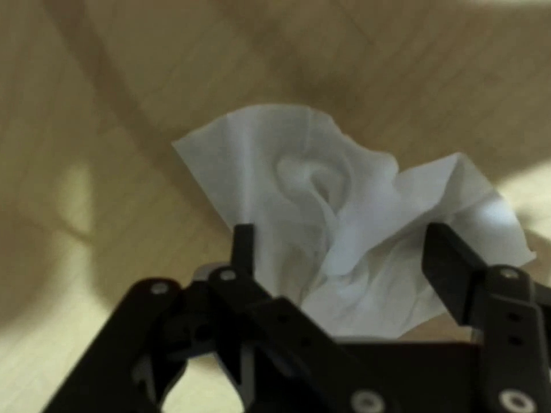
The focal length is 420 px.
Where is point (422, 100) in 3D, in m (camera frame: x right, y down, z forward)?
(0.051, -0.037, 0.149)

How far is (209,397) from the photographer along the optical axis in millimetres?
246

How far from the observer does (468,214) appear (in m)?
0.160

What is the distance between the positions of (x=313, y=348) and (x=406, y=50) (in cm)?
10.5

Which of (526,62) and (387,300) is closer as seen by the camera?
(526,62)

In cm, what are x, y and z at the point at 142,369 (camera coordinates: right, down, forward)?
(-2.8, 3.4, 8.8)

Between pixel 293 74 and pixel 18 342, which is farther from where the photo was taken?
pixel 18 342

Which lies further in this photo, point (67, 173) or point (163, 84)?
point (67, 173)

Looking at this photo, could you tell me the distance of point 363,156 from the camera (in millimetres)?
158

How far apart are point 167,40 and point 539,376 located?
14.2 centimetres

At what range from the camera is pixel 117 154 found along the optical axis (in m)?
0.172

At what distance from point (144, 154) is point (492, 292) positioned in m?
0.132

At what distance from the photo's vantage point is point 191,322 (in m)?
0.113

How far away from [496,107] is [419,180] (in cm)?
3.5

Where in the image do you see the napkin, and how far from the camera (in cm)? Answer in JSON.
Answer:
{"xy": [356, 195], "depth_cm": 16.2}

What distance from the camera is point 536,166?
0.513ft

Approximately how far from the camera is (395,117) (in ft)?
0.501

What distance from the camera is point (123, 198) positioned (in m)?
0.182
